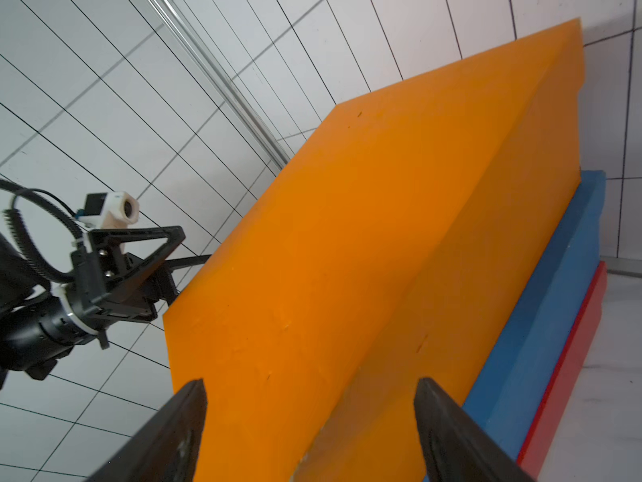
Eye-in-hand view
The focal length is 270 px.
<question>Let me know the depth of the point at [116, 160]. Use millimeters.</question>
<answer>Looks like 534 mm.</answer>
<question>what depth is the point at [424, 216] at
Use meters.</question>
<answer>I'd say 0.16 m.</answer>
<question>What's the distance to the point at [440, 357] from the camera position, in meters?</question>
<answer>Looks like 0.16 m.</answer>
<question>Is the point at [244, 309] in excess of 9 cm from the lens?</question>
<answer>yep</answer>
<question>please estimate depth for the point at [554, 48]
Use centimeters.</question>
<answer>About 17 cm.</answer>
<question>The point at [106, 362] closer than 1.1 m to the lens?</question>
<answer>yep</answer>
